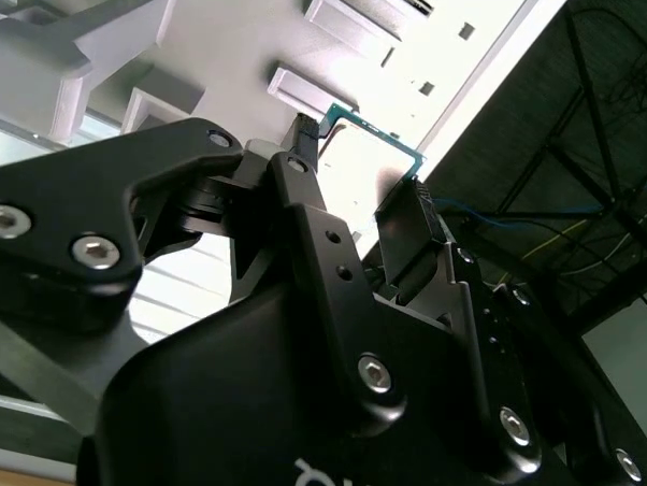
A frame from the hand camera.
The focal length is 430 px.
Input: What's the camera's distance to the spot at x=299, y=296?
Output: Its depth is about 8.2 cm.
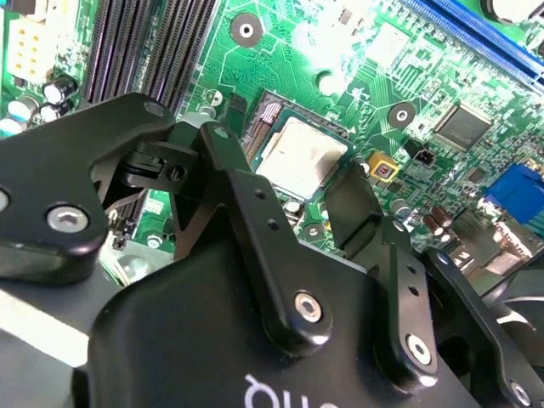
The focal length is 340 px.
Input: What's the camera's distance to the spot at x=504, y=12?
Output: Its depth is about 11.9 cm.
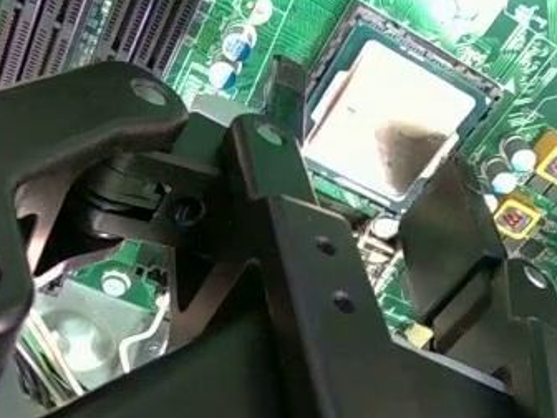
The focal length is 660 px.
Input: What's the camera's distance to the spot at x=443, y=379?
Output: Its depth is about 8.9 cm.
